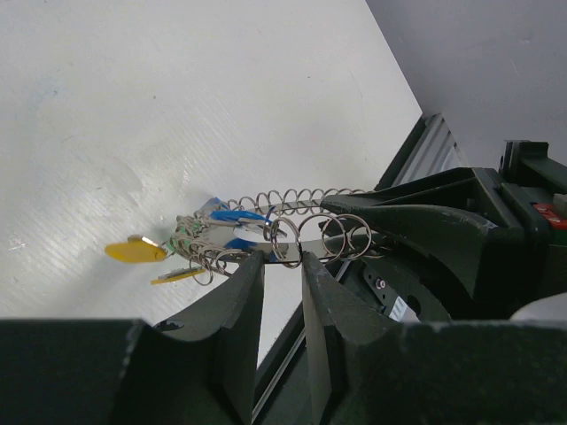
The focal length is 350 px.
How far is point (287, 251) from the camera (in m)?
0.16
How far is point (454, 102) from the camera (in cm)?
64.2
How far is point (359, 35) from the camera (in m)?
0.53
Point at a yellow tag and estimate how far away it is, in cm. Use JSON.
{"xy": [138, 250], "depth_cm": 28.7}
